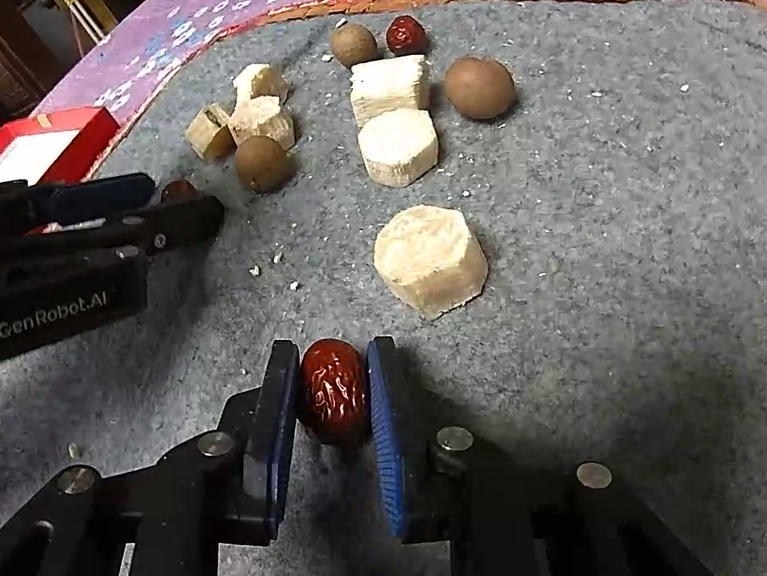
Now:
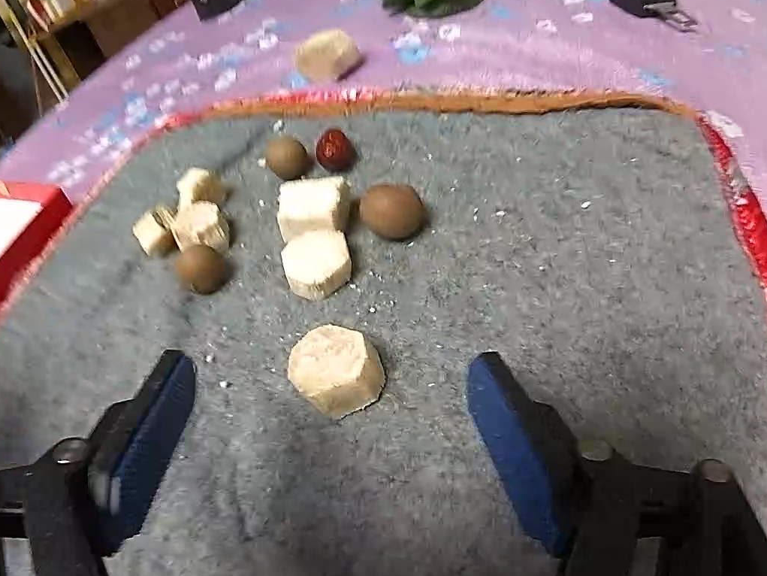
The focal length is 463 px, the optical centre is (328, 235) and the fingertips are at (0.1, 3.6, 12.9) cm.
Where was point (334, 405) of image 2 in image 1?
[431, 298]
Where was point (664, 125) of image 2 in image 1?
[751, 17]
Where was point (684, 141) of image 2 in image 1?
out of view
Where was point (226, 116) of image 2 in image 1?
[282, 19]
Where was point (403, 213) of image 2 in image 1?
[493, 88]
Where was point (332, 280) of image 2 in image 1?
[418, 162]
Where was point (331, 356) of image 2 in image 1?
[426, 238]
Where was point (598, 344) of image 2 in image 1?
[720, 231]
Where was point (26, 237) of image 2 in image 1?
[71, 161]
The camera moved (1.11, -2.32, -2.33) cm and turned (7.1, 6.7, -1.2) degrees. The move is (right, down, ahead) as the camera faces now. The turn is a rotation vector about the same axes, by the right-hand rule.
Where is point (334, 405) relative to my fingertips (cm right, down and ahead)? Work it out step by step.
Same point in image 1: (431, 298)
Lens distortion: too large to triangulate
Depth by eye ≈ 14.5 cm
Right of the camera ≈ 0.2 cm
Down from the camera ≈ 5.6 cm
Offset = (right, down, depth) - fingertips = (0.2, 5.6, 14.5) - (0.1, 3.6, 12.9) = (0.1, 2.0, 1.6) cm
Between the fingers? no
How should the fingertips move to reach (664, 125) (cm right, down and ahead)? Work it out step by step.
Same point in image 1: (751, 17)
Lens distortion: too large to triangulate
Depth by eye ≈ 17.9 cm
Right of the camera ≈ 16.5 cm
Down from the camera ≈ -5.4 cm
Offset = (right, down, depth) - fingertips = (16.5, -5.4, 17.9) - (0.1, 3.6, 12.9) = (16.4, -9.0, 5.0) cm
Between the fingers? no
